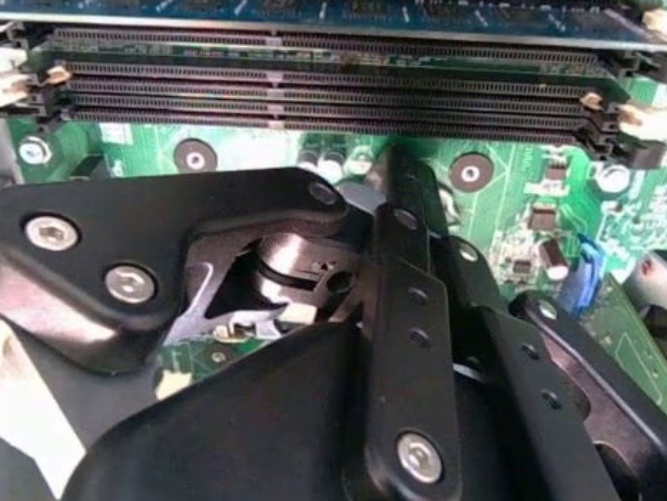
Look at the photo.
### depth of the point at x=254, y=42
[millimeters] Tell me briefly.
I'd say 130 mm.

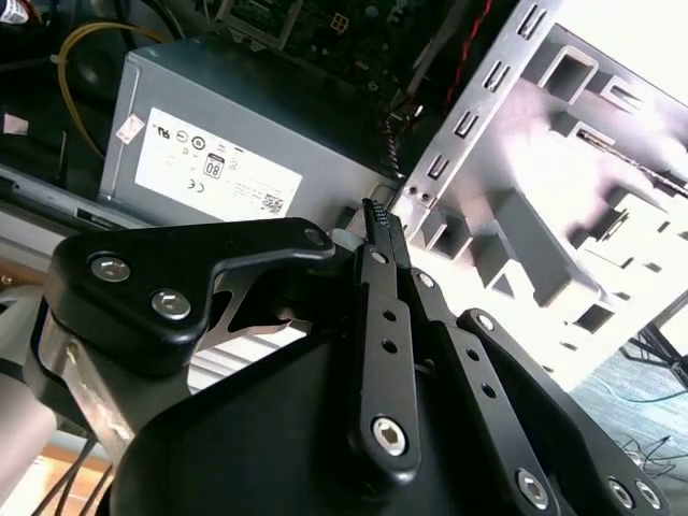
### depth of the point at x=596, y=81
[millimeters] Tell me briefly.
I'd say 313 mm.

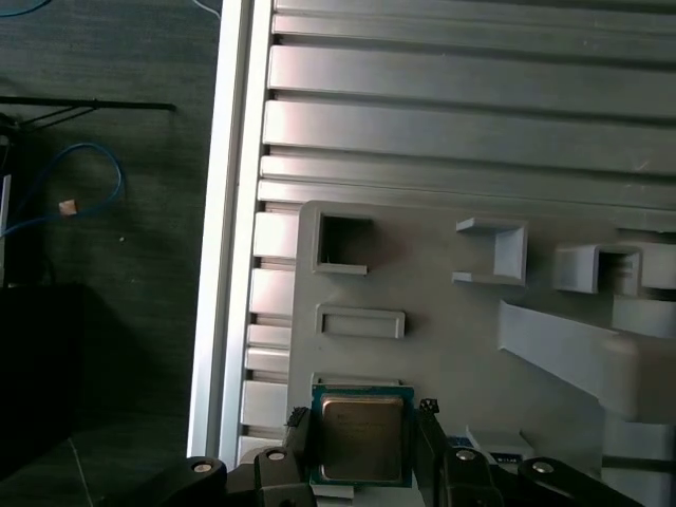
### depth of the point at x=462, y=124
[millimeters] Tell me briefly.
I'd say 293 mm.

